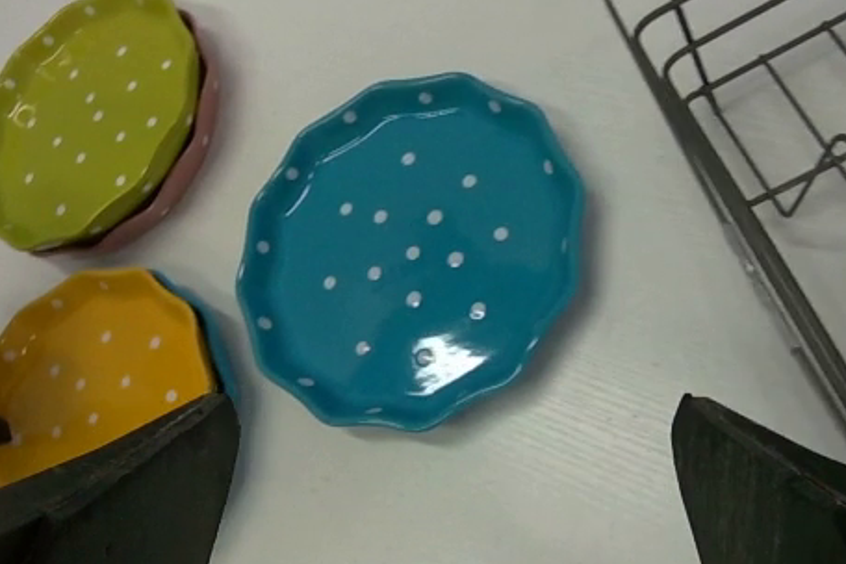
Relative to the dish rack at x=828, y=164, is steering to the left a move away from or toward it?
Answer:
away from
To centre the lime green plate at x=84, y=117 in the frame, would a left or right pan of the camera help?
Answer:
left
